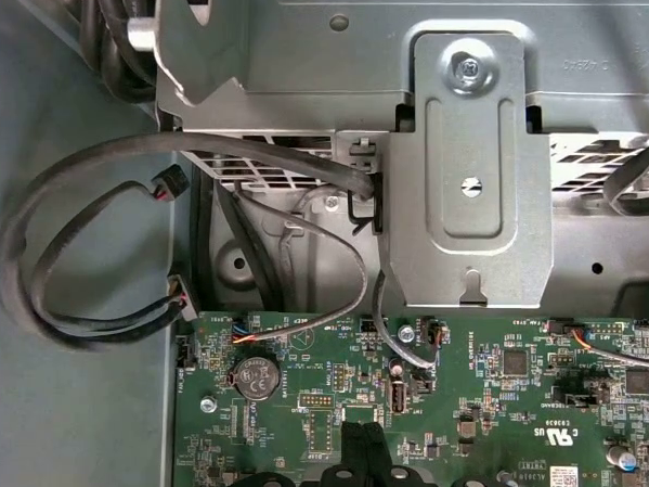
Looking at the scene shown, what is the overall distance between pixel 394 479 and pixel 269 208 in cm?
14.7

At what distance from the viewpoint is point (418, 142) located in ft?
0.423

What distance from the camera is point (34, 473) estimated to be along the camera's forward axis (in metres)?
0.115

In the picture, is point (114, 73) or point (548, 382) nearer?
point (114, 73)

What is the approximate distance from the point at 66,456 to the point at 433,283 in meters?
0.123

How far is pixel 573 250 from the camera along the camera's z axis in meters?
0.219

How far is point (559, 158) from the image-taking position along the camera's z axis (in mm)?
156

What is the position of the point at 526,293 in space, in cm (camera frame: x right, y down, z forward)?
(5.9, 1.5, 12.4)

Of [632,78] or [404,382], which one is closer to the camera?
[632,78]

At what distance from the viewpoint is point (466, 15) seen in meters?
0.133

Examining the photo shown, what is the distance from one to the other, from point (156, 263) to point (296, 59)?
4.24 inches

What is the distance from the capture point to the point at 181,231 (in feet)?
0.700

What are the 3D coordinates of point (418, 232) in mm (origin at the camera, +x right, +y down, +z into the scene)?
(28, -3, 127)

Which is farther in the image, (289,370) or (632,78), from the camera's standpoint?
(289,370)

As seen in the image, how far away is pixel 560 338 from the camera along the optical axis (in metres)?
0.201

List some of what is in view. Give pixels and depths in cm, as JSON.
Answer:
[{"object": "metal bracket", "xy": [466, 171], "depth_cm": 12.7}, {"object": "coin battery", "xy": [254, 375], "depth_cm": 19.9}]

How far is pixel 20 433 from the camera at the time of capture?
110mm

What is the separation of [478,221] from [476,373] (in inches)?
4.16
